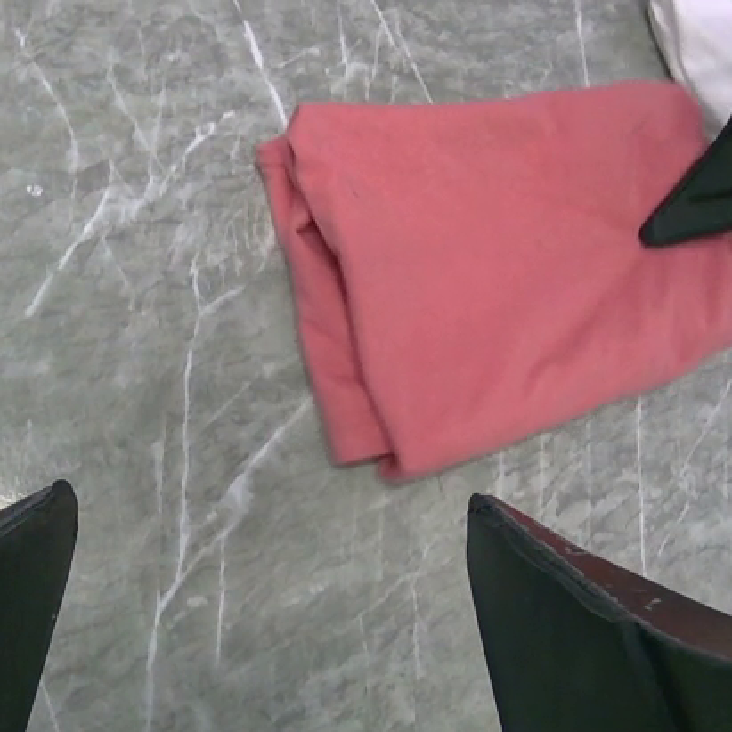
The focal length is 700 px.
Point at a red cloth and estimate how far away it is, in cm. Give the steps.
Location: (483, 301)
Opposite edges: (475, 103), (555, 425)
Span in pixels = √((555 − 475)² + (425 − 103)²) = 332 px
Physical span ≈ 19.6 cm
Depth = focal length × physical span ÷ span in pixels = 700 × 19.6 ÷ 332 = 41.3 cm
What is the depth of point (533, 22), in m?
0.50
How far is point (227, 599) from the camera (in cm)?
32.9
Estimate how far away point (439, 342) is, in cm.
36.8
